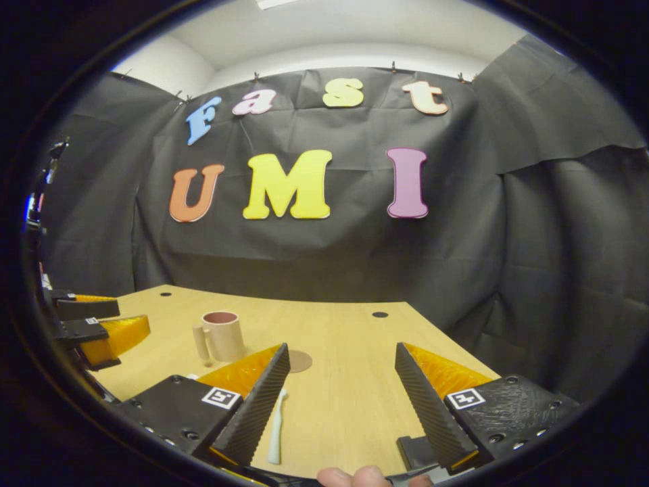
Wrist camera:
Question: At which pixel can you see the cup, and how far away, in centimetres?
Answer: (222, 335), 31.3 centimetres

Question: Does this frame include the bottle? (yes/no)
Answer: No.

